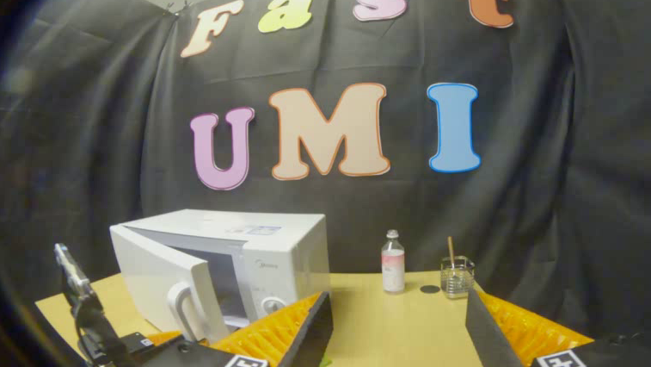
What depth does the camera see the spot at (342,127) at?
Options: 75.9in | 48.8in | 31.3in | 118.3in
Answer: 31.3in
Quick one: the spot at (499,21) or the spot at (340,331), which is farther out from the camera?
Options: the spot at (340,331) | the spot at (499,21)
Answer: the spot at (499,21)
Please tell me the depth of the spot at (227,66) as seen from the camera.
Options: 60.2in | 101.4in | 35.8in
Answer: 35.8in
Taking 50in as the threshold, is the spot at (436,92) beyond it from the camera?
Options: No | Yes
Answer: No
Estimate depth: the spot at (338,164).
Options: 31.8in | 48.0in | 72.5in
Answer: 31.8in
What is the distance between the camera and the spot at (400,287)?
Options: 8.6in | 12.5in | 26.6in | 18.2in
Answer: 26.6in
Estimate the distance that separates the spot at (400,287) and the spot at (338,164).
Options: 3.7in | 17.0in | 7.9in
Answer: 17.0in
